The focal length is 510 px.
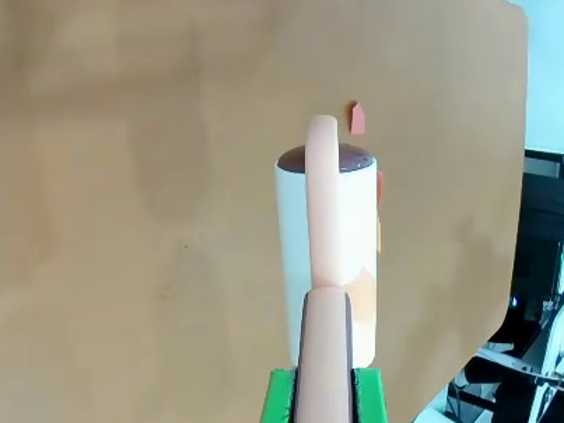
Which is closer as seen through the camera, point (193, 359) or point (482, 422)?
point (193, 359)

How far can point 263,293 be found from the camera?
390 mm

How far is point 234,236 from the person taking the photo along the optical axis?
361mm

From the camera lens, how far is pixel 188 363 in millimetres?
345

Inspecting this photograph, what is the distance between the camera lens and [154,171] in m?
0.304

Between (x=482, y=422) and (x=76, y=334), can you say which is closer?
(x=76, y=334)

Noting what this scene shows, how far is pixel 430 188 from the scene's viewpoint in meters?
0.568

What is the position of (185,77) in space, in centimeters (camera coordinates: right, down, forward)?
(-6.1, -8.4, 30.9)

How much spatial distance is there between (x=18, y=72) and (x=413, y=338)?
1.752 feet

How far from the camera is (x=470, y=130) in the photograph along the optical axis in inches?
24.73

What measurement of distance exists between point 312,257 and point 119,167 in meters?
0.163

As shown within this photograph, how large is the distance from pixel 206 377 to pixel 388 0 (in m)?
0.371

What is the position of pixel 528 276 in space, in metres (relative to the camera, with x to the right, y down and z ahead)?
(0.923, 0.231, 1.739)

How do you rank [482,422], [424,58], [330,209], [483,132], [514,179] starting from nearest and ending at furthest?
1. [330,209]
2. [424,58]
3. [483,132]
4. [514,179]
5. [482,422]

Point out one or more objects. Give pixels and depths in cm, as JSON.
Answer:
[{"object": "scrap", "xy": [357, 116], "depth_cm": 43.7}, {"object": "brown worktop", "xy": [83, 200], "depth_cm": 27.3}, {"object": "lint roller", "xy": [326, 243], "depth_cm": 16.5}]

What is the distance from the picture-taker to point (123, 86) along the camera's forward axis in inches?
11.01

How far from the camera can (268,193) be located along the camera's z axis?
0.377 meters

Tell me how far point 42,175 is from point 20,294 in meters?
0.066
